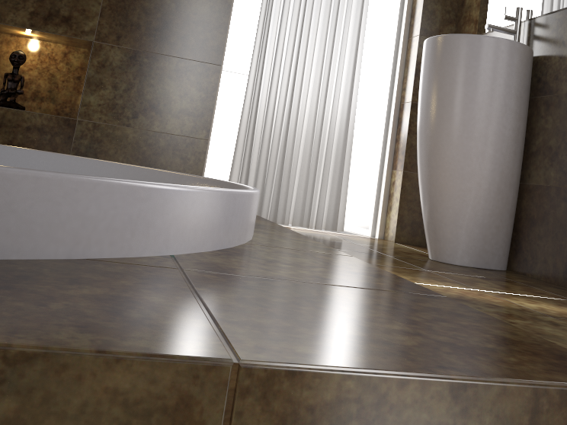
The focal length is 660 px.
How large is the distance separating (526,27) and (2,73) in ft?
7.96

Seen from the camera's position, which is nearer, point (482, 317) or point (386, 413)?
point (386, 413)

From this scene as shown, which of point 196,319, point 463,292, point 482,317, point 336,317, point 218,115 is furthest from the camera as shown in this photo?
point 218,115

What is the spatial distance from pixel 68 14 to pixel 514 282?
7.05 ft

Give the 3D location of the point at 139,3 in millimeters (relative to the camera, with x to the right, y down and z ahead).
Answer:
(-671, -957, 2949)

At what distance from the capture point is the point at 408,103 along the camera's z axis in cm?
337

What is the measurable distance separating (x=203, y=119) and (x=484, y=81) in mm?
1297

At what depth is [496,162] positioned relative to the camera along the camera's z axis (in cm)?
255

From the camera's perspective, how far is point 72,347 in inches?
16.5

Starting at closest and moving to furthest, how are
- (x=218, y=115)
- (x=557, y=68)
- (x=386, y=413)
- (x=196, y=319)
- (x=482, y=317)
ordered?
1. (x=386, y=413)
2. (x=196, y=319)
3. (x=482, y=317)
4. (x=557, y=68)
5. (x=218, y=115)

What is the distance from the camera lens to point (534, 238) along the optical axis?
8.58ft

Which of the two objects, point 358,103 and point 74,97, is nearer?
point 74,97

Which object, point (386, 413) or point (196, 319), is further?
point (196, 319)

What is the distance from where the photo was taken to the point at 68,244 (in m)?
0.72

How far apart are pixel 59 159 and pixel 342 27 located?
1682 mm

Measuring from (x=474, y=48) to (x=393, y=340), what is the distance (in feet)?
7.11

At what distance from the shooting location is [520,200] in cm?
272

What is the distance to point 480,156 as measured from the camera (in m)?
2.53

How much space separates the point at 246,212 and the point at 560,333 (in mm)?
786

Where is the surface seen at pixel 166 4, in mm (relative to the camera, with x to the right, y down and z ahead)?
(-553, -961, 2980)

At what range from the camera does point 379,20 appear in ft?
12.1

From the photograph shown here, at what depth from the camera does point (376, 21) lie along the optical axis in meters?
3.72

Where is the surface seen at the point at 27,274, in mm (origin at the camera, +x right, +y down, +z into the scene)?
(-223, 51, 609)
